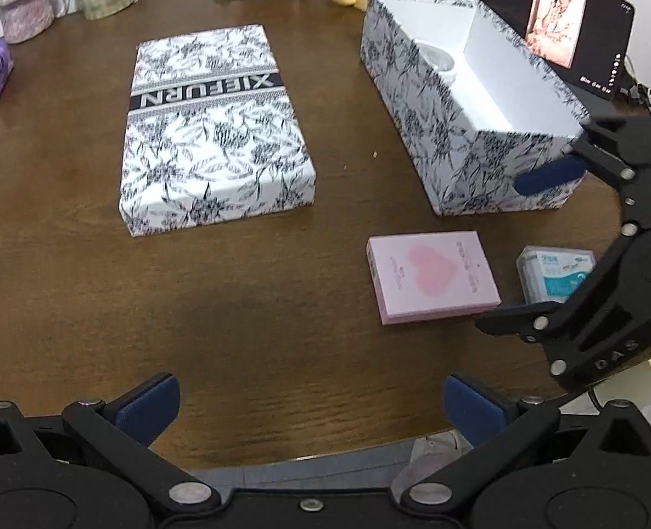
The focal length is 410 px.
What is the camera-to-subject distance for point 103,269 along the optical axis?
0.972 feet

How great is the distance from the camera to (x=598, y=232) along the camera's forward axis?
1.205 ft

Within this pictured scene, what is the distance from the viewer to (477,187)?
32.7cm

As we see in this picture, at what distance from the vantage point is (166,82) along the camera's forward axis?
14.67 inches

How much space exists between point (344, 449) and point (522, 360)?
0.501 feet

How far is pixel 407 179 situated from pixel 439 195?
0.04m

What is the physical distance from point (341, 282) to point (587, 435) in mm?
244

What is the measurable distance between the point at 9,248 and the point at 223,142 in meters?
0.23

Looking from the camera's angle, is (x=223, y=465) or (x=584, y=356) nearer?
(x=584, y=356)

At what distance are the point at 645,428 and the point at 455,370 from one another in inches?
8.53

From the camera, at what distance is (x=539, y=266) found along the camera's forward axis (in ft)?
1.00

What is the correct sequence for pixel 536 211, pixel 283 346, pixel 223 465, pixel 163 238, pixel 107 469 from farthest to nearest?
pixel 536 211
pixel 163 238
pixel 283 346
pixel 223 465
pixel 107 469

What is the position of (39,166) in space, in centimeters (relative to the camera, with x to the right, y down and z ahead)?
(-30.5, -10.7, 35.2)

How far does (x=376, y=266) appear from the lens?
0.982 ft

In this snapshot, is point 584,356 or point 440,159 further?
point 440,159

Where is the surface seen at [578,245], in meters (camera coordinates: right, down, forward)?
(0.253, -0.020, 0.354)

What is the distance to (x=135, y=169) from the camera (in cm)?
30.6

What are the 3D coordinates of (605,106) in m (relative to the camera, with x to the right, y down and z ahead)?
(0.464, -0.262, 0.524)

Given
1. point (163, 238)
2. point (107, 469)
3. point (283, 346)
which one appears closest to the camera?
point (107, 469)

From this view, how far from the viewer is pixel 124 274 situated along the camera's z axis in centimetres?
29.5

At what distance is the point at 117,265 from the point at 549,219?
0.40m

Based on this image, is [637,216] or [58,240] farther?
[58,240]

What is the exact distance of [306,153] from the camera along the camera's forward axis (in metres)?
0.33
